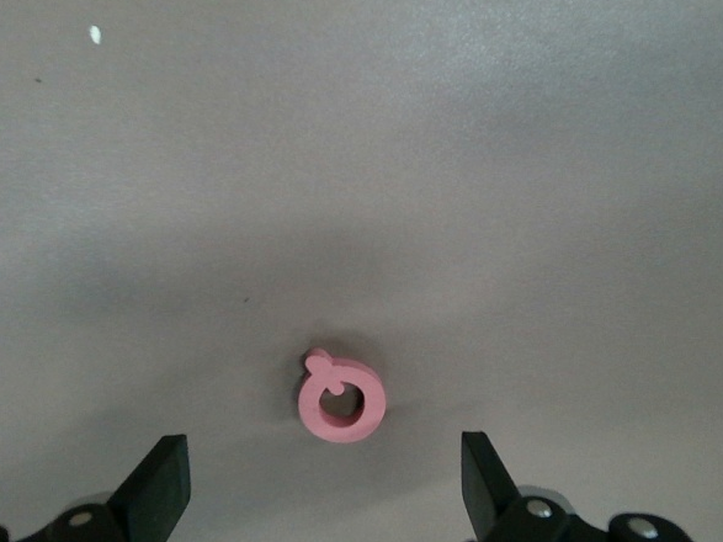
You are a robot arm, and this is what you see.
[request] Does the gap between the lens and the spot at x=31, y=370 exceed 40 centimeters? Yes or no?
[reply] no
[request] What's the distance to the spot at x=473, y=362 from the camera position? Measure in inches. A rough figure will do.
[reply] 7 inches
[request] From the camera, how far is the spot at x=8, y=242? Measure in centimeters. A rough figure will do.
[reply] 17 centimeters
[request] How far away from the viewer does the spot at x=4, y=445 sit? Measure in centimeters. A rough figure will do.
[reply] 18 centimeters
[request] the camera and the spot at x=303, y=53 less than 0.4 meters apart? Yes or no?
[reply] yes
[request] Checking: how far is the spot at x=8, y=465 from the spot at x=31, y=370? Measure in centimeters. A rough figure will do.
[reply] 4 centimeters
